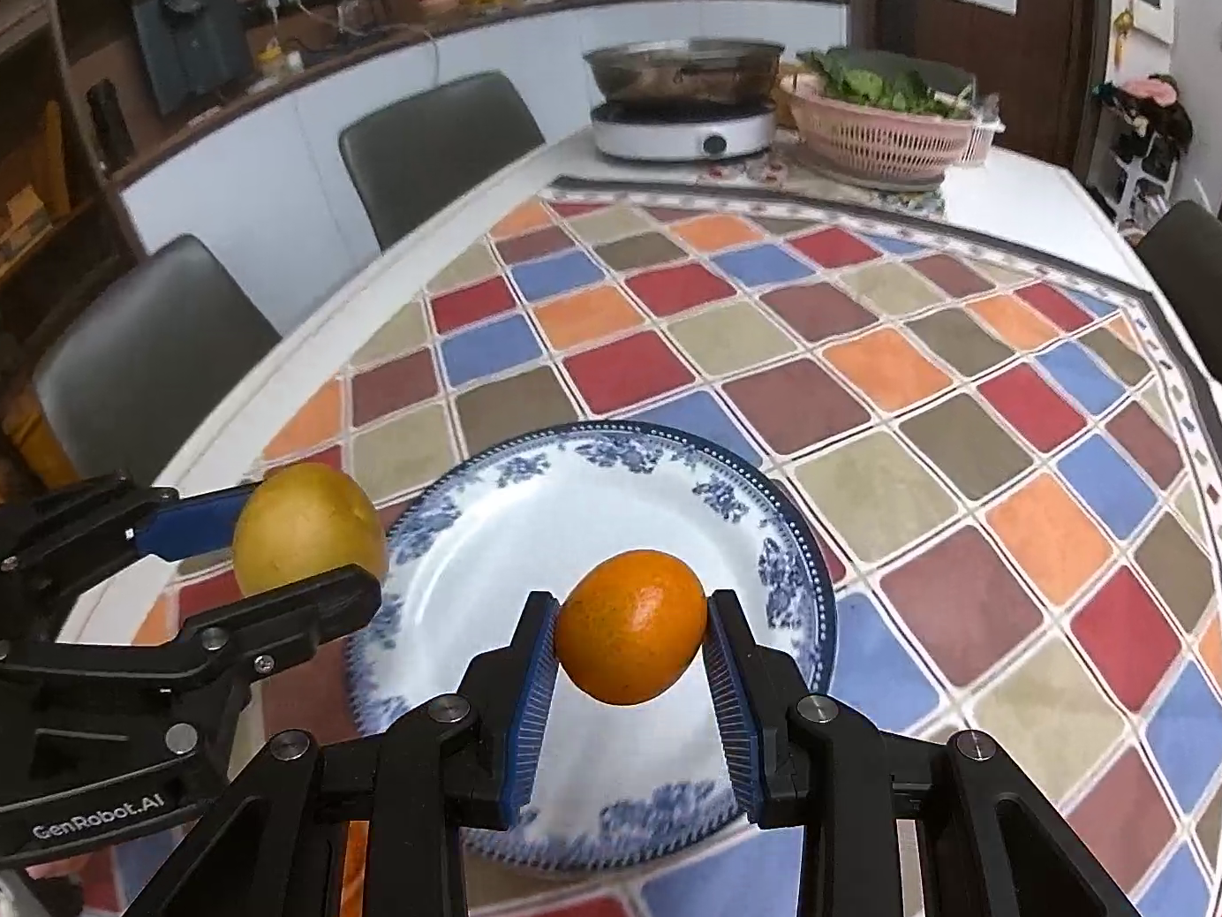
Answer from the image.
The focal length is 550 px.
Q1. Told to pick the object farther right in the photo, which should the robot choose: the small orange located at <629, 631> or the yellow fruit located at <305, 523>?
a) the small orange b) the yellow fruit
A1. a

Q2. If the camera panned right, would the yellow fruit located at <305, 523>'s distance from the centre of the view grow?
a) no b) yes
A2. b

